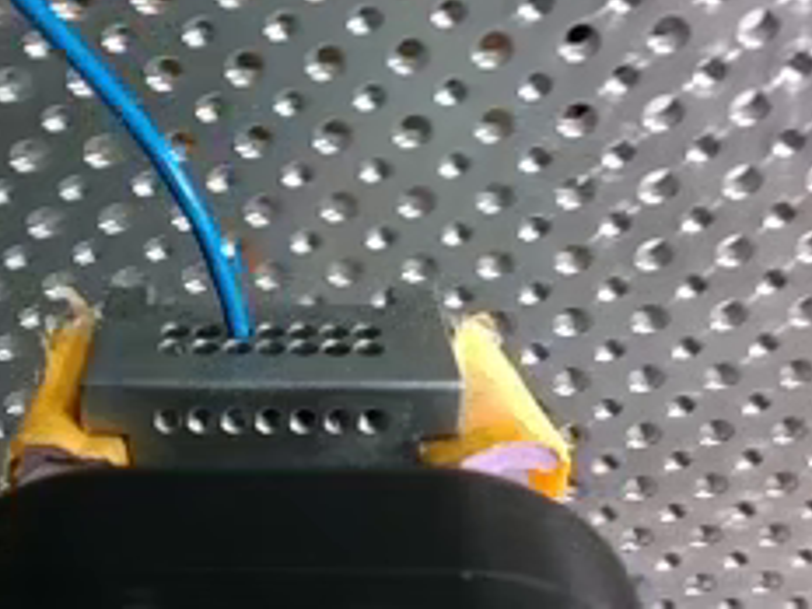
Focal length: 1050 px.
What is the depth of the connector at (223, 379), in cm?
11.9
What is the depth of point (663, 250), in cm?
28.0
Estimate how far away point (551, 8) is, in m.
0.248
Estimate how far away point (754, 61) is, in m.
0.250
